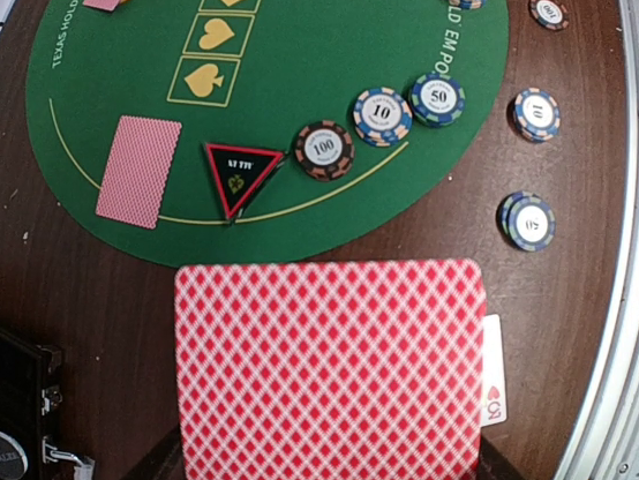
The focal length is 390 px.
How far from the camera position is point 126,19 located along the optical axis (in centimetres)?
30.2

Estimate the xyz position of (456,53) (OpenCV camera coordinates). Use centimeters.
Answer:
(10.9, -14.9, 27.3)

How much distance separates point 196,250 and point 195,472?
0.228 m

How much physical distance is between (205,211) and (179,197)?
2.6 cm

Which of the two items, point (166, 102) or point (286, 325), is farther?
point (166, 102)

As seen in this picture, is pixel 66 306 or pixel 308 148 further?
pixel 66 306

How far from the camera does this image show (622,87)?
0.852 feet

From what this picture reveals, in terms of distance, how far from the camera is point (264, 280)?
0.075 metres

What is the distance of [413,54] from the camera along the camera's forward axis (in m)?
0.276

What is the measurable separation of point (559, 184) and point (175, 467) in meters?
0.308

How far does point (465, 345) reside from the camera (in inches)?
2.76

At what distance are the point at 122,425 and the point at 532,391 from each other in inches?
13.61

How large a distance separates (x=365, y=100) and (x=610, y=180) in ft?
0.709

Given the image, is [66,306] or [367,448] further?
[66,306]

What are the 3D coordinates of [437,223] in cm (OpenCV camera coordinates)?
(8.5, -1.2, 27.1)

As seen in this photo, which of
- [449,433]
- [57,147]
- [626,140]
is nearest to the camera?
[449,433]

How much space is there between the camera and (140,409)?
0.286 m

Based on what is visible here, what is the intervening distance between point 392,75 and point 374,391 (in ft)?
0.860

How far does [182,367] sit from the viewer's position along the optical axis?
0.074 meters

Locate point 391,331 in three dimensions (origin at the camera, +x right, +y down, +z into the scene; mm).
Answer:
(14, 17, 72)

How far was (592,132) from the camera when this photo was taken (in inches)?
10.31

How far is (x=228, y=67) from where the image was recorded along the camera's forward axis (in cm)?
28.9

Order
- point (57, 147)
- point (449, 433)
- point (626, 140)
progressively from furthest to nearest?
point (57, 147) > point (626, 140) > point (449, 433)
